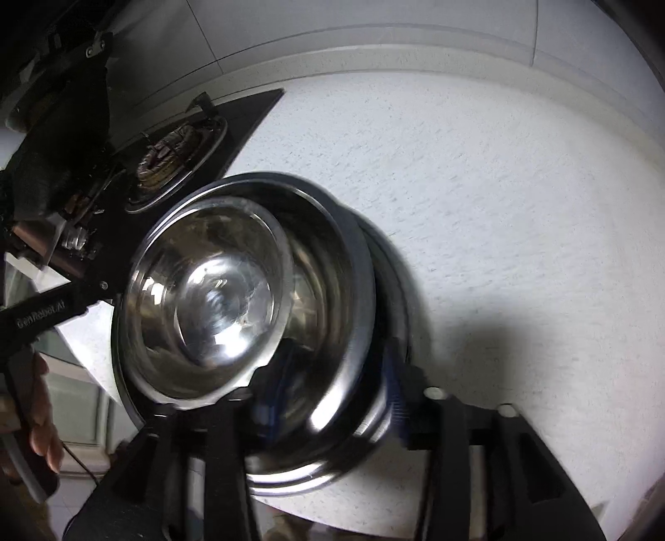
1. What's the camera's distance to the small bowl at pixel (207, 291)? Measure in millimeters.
152mm
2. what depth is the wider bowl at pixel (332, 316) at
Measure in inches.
4.8in
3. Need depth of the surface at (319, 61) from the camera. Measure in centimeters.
31.2cm
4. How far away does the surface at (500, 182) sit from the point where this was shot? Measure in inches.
6.7in
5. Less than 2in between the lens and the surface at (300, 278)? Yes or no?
No
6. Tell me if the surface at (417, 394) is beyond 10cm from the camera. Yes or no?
No
